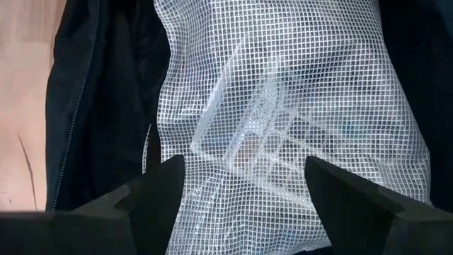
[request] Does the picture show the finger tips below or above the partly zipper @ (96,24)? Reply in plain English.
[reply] In the picture, the finger tips are below the partly zipper @ (96,24).
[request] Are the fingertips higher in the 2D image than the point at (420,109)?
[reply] No.
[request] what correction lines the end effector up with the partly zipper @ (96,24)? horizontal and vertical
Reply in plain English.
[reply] Correction is 0.104 m to the left and 0.068 m up.
